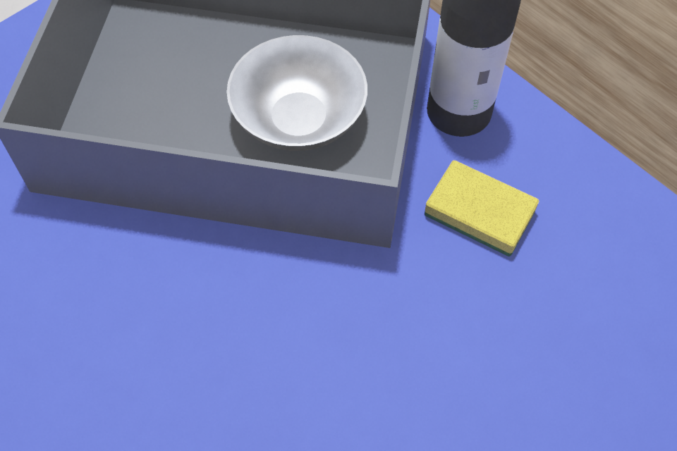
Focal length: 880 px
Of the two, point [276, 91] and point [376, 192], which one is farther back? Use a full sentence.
In terms of distance to the camera, between point [276, 91] and point [376, 192] the larger belongs to point [276, 91].
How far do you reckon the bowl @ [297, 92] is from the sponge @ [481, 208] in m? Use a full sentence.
The 3D distance between the bowl @ [297, 92] and the sponge @ [481, 208] comes to 0.261 m.
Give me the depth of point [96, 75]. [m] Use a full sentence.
The photo places point [96, 75] at a depth of 1.047 m.
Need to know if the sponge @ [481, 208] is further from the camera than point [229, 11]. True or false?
False.
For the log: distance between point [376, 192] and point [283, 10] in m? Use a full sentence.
The vector from point [376, 192] to point [283, 10] has a length of 0.343 m.
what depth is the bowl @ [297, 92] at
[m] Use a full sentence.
Seen from the camera, the bowl @ [297, 92] lies at a depth of 1.030 m.
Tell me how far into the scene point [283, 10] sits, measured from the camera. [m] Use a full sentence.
Measured from the camera, point [283, 10] is 1.076 m away.
